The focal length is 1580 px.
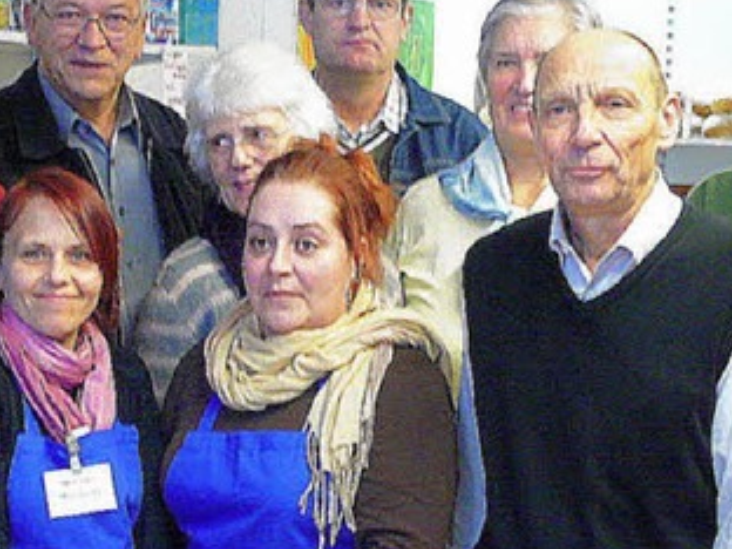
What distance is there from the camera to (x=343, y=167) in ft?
7.83

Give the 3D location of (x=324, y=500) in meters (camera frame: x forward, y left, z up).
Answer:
(2.23, 0.06, -0.32)

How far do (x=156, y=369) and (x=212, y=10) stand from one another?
2120 millimetres

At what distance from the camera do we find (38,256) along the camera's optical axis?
2418mm

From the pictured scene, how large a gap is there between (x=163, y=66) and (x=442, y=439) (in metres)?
2.37

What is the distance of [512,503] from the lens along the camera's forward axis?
2.08 metres

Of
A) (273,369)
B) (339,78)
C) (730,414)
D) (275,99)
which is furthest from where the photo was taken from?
(339,78)

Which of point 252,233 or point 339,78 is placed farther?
point 339,78

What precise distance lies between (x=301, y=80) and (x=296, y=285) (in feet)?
1.90

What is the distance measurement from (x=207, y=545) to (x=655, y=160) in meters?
0.86

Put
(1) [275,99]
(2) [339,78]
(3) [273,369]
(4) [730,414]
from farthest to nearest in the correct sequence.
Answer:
(2) [339,78]
(1) [275,99]
(3) [273,369]
(4) [730,414]

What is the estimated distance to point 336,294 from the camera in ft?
7.63

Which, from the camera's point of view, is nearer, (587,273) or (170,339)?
(587,273)

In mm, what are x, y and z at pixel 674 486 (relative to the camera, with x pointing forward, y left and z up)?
(1942, -383, -264)

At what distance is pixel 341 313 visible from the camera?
7.70 ft

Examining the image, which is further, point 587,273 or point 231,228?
point 231,228

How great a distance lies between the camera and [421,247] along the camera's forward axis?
104 inches

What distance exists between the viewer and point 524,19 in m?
2.66

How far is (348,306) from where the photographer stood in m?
2.37

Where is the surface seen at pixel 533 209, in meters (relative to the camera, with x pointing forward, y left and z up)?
(2.69, -0.29, 0.11)

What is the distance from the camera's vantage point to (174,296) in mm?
2630

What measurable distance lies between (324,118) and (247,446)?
2.40 feet

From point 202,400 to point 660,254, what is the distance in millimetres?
748
